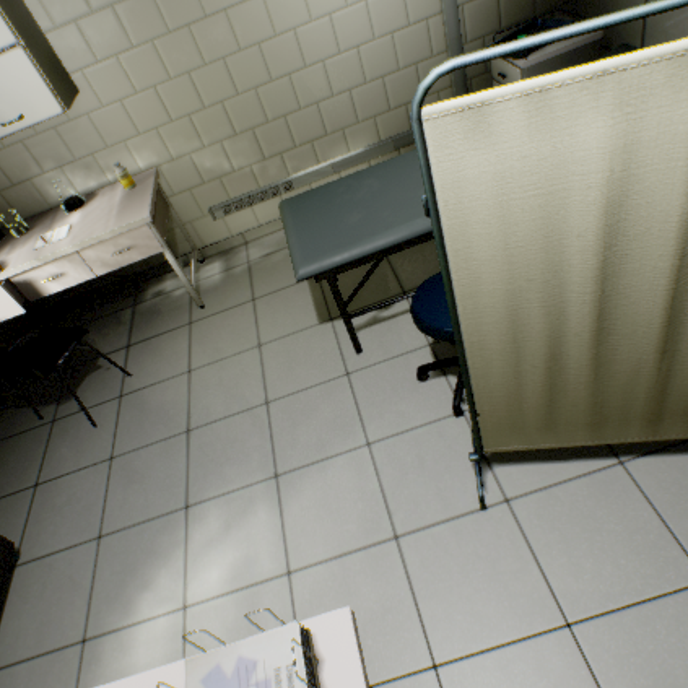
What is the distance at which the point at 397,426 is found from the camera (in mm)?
2682

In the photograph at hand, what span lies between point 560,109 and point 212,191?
3231 mm

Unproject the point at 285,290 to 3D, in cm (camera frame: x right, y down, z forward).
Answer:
(-43, -39, 373)

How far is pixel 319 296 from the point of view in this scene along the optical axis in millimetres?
3566

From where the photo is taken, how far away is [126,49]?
322 cm

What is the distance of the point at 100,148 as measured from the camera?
3.58m

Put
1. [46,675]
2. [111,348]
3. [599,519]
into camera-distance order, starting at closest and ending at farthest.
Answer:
[599,519] → [46,675] → [111,348]

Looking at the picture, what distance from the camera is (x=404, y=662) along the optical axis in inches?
77.9

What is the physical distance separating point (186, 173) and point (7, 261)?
4.48ft

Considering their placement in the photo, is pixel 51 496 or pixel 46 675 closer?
pixel 46 675

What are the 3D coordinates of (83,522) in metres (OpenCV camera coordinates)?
(-1.42, 0.97, 2.82)

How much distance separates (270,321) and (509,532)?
79.5 inches

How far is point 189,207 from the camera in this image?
4016 mm

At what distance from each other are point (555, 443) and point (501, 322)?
78 cm

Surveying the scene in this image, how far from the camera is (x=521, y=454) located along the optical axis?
240 cm

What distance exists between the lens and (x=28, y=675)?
2.33 metres

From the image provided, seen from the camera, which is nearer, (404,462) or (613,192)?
(613,192)

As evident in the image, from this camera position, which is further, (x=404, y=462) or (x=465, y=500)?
(x=404, y=462)

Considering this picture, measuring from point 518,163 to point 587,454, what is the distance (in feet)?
4.98

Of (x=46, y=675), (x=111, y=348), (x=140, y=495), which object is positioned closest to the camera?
(x=46, y=675)

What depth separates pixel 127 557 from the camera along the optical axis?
8.54 ft

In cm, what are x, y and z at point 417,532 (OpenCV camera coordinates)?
(31, 81, 229)

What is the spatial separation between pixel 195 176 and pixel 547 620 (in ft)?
11.5
